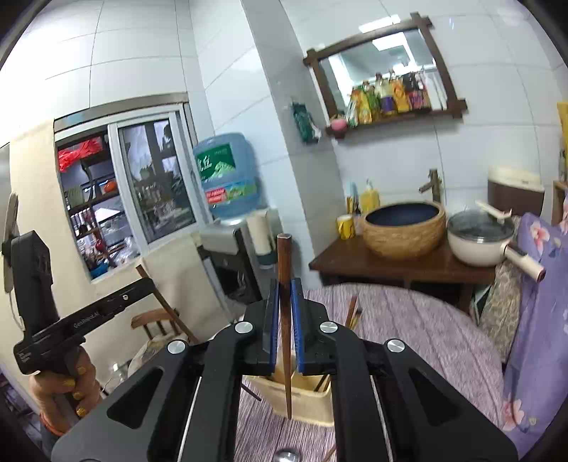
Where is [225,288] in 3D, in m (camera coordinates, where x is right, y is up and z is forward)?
(-0.329, -0.328, 1.159)

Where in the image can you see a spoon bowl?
(286, 456)

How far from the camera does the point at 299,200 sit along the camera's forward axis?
0.963 m

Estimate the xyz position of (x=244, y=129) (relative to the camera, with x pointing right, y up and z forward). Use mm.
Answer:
(-202, 502, 1003)

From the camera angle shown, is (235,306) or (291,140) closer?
(291,140)

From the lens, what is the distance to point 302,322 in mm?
81

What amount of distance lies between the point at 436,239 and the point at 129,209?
1327 mm

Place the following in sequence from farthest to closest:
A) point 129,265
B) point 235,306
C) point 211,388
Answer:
point 235,306 > point 129,265 > point 211,388

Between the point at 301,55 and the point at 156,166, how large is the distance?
1.043m

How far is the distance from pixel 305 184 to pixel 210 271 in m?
0.687

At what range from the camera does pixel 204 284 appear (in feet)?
3.663

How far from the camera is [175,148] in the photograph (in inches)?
40.24

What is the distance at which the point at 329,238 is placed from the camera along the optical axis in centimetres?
110.9

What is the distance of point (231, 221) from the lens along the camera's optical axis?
3.209ft

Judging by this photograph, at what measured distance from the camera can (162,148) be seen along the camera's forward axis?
3.299 feet

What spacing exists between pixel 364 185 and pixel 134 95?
1.359 meters

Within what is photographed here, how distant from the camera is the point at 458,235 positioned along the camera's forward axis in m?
0.538

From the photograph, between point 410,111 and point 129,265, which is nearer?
point 410,111
